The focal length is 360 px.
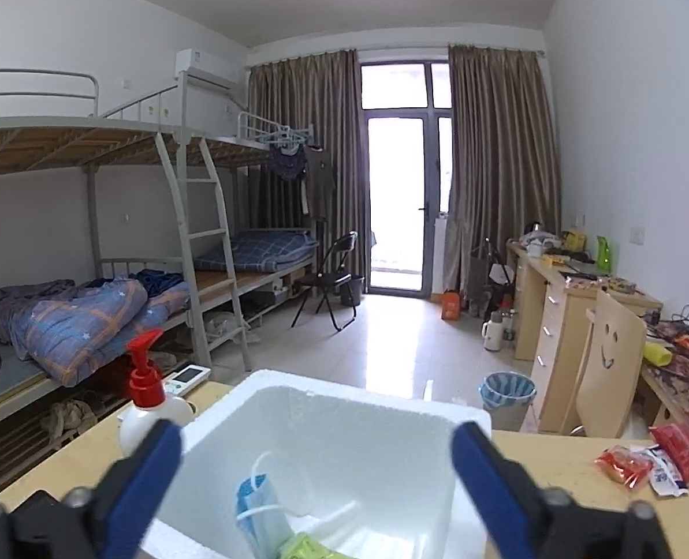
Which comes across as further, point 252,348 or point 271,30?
point 271,30

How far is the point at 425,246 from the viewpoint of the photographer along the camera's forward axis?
143.74 inches

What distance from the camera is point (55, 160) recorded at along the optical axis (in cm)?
156.7

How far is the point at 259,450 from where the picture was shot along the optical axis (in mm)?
228

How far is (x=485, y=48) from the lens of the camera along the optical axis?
2897mm

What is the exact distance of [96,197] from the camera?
7.026 ft

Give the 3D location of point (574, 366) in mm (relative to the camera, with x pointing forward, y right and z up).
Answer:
(1341, 1068, -355)

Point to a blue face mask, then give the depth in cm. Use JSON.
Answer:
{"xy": [258, 514], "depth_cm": 16.9}

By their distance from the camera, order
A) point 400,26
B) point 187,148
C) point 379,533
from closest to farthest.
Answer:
point 379,533, point 187,148, point 400,26

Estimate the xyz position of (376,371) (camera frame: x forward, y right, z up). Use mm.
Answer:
(2161, 207, -570)

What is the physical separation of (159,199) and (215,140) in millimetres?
1110

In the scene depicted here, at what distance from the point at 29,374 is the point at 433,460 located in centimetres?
154.8

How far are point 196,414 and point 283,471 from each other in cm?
27.9

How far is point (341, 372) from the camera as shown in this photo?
2.13m

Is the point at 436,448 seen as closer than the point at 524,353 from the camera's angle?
Yes

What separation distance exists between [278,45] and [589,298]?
13.489 ft

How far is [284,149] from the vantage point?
2789 millimetres

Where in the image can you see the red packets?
(626, 468)

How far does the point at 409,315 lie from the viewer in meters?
3.24
